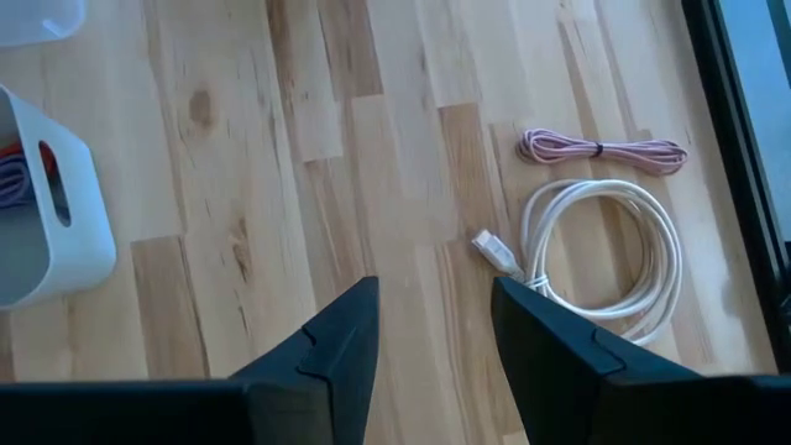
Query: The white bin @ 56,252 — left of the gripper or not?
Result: Yes.
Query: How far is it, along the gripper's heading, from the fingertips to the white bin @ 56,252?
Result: 4.6 inches.
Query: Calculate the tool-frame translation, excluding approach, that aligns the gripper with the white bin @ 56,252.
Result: Left: 8.5 inches, down: 1.7 inches.
